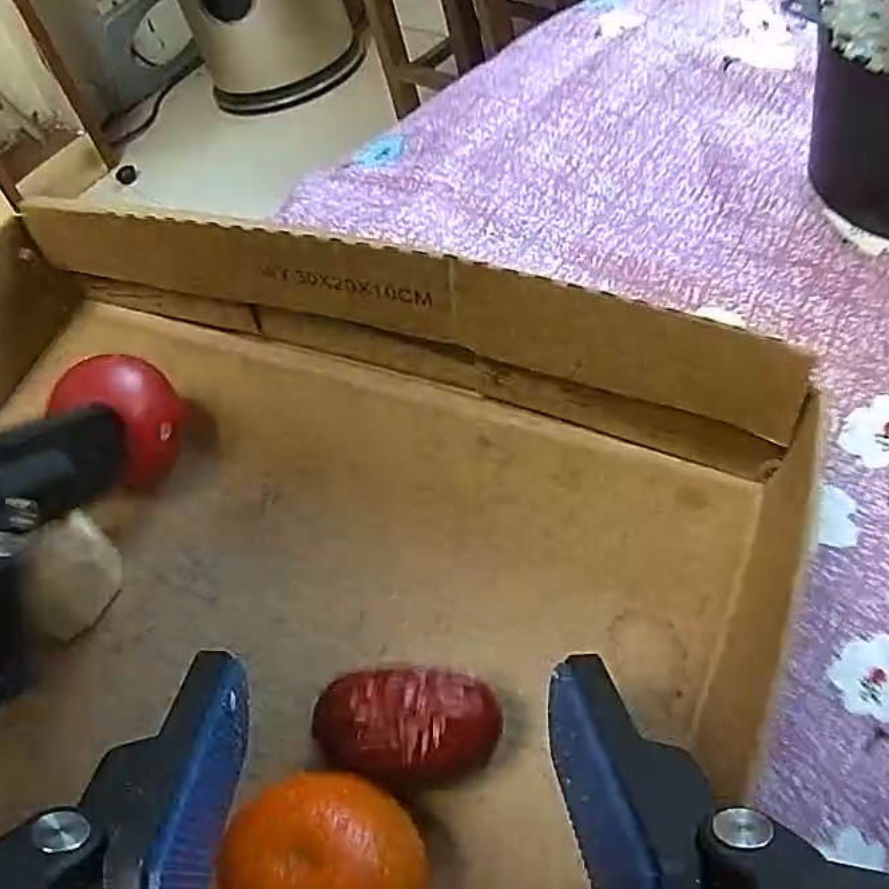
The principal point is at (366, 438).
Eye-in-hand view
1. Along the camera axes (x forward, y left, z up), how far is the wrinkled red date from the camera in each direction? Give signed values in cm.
(13.2, -0.3, -4.4)
